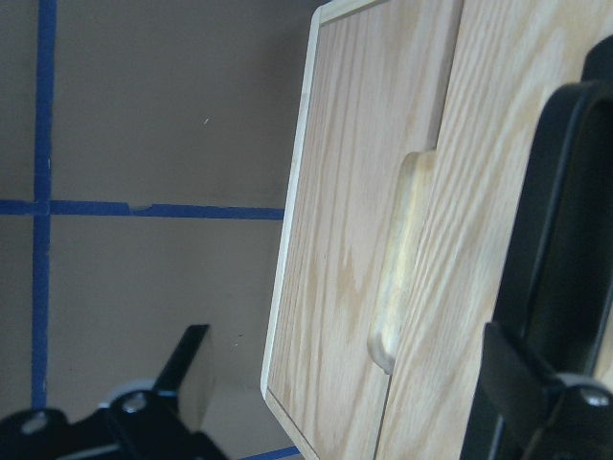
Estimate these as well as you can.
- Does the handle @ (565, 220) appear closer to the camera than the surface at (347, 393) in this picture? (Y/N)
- Y
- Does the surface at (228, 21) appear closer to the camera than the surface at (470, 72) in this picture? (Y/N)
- N
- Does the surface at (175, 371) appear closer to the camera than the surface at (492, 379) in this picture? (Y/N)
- Y
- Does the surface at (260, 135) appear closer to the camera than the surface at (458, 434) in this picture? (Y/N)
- N
